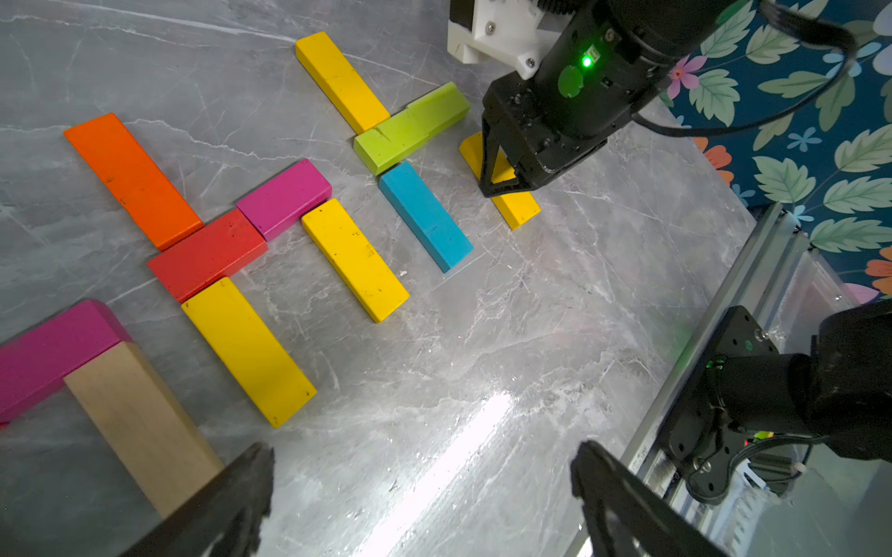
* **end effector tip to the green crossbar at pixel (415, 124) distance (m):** 0.25
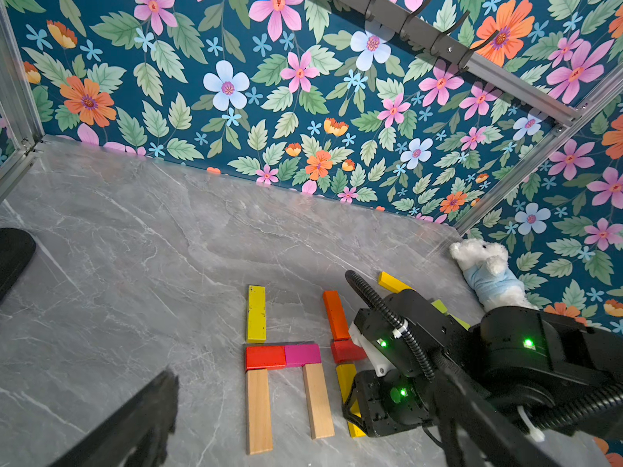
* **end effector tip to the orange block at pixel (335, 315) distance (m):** 0.40
